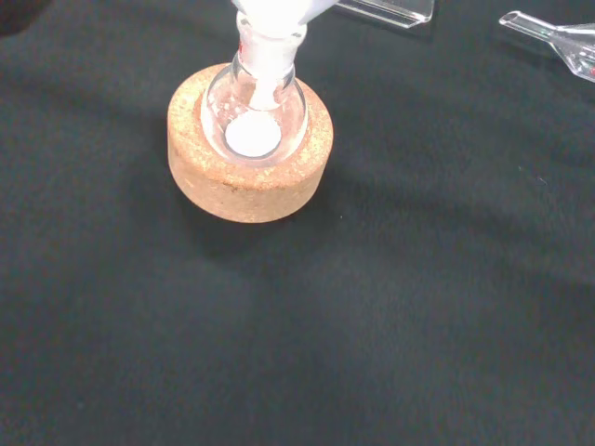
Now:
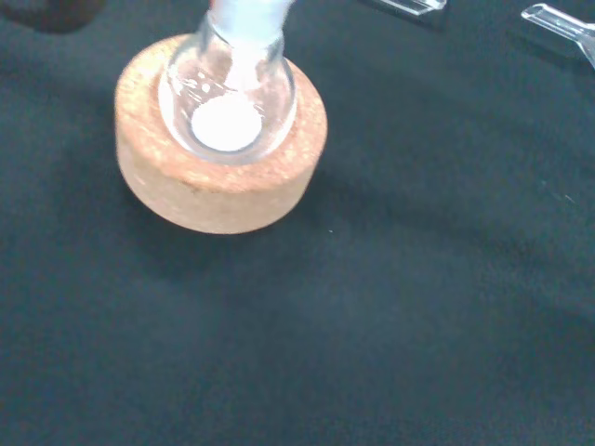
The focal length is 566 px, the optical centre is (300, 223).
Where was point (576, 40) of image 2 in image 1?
[548, 41]
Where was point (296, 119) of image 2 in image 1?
[308, 128]
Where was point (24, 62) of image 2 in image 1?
[88, 94]
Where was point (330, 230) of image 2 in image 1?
[341, 216]
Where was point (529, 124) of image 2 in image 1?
[507, 118]
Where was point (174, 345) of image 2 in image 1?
[224, 309]
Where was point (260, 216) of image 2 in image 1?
[284, 208]
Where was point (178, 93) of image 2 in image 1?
[215, 114]
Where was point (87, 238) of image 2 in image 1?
[152, 231]
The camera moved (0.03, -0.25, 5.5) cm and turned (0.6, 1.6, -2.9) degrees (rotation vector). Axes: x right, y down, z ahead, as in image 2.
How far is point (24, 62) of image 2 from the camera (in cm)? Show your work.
Same point in image 1: (88, 94)
Lens distortion: small
Without the rotation = (88, 94) rotated by (-0.6, -1.6, 2.9) degrees = (77, 88)
Parallax in x = 77 - 24 = 53 px
Pixels from centre = 77 - 300 = -223 px
Depth = (focal length · move right - pixels from centre · move ahead) / parallax = (566 · 0.03 - (-223) · 5.5) / 53 = (16.98 - (-1226.5)) / 53 = 1243.48 / 53 = 23.5 cm
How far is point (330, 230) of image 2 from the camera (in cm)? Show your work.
Same point in image 1: (341, 216)
Lens distortion: small
Without the rotation = (341, 216) rotated by (-0.6, -1.6, 2.9) degrees = (325, 224)
Parallax in y = 224 - 230 = -6 px, too small to triangulate
Estimated depth ≈ 23.2 cm
